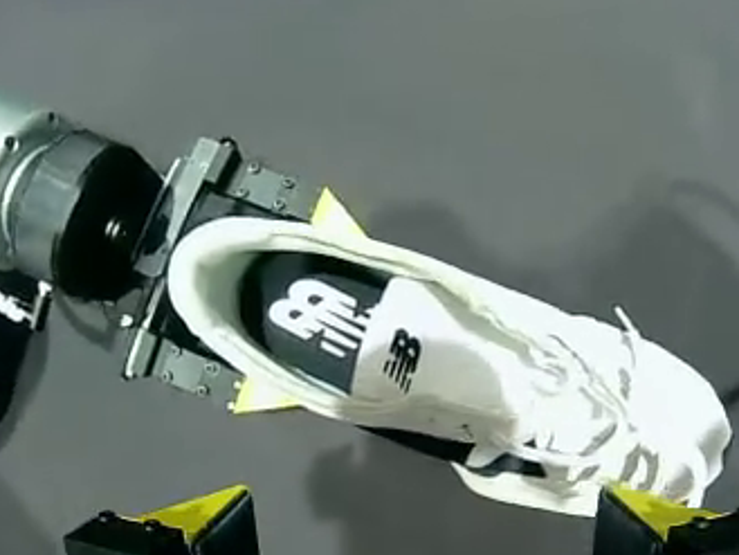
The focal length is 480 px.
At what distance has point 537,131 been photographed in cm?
28.5

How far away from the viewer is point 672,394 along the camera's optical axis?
18.8cm

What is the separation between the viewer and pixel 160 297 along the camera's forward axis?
8.79 inches

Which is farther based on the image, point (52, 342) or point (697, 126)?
point (52, 342)

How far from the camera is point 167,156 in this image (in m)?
0.315

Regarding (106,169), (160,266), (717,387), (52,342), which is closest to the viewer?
(106,169)

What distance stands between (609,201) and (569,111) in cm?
6.7

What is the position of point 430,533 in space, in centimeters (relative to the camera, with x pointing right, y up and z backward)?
(3.3, -15.0, -25.0)

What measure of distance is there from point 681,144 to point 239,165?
11.25 inches

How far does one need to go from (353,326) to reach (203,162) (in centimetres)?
11.2

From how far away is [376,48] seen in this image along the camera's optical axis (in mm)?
310

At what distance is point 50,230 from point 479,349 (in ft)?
0.578

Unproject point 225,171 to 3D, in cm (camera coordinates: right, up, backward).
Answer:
(-7.5, 5.5, -23.5)

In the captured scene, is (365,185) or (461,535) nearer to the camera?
(461,535)

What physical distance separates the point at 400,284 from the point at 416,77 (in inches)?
7.10

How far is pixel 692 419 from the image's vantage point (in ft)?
0.603

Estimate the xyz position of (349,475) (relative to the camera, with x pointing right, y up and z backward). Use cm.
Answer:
(-1.4, -11.5, -26.2)

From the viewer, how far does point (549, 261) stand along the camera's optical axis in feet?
0.883

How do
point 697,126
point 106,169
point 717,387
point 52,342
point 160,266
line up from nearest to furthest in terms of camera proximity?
1. point 106,169
2. point 160,266
3. point 717,387
4. point 697,126
5. point 52,342

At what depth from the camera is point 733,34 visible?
281 mm

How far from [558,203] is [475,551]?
21.9 centimetres

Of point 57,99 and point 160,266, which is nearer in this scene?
point 160,266

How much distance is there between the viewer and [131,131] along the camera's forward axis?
0.325 m
